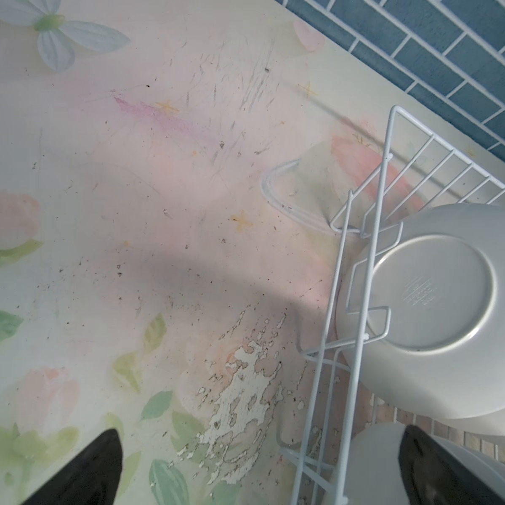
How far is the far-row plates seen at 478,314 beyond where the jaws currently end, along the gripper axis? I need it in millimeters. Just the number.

111

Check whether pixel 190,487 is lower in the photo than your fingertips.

yes

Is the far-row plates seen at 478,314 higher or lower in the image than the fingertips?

higher

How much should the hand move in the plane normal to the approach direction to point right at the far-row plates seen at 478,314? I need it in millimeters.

165 right, 30 down

